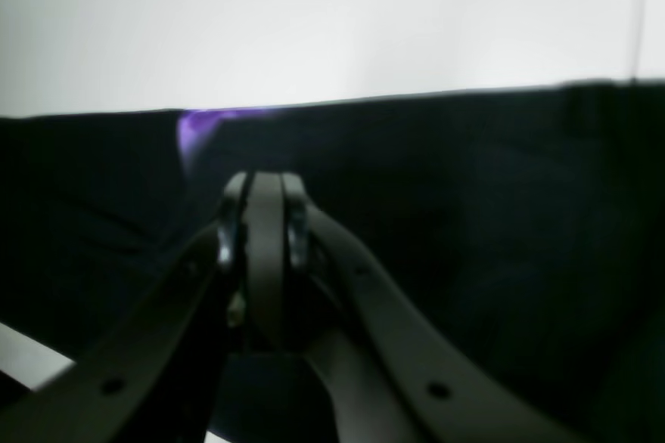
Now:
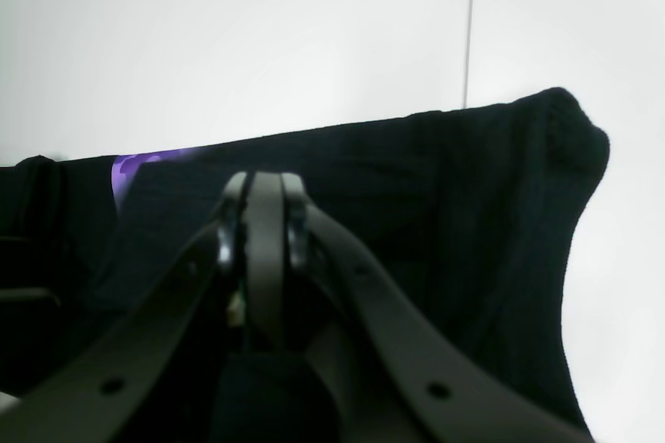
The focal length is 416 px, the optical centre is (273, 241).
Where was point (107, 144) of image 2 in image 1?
[170, 97]
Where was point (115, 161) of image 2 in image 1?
[181, 116]
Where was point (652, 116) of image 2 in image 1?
out of view
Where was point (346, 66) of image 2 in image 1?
[469, 22]
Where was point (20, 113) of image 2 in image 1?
[73, 58]
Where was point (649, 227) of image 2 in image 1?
out of view
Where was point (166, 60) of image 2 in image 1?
[245, 7]
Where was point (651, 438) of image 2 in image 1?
out of view
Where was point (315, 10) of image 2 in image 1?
out of view
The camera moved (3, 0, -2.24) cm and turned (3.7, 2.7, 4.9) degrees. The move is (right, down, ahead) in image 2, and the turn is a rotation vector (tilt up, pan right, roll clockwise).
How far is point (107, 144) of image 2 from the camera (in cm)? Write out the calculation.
In image 1: (170, 97)
Lens distortion: small
Corrected for the turn = (170, 97) rotated by (-3.7, -2.7, -4.9) degrees = (140, 135)
Shift in x = 140 − 107 = 33 px
Pixels from centre = 140 − 273 = -133 px
Depth = (focal length × move right − pixels from centre × move ahead) ÷ shift = (416 × 3 − (-133) × (-2.24)) ÷ 33 = (1248 − 297.92) ÷ 33 = 950.08 ÷ 33 = 28.8 cm
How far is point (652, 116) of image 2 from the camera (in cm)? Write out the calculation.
In image 1: out of view, so can't triangulate
Depth ≈ 14.9 cm
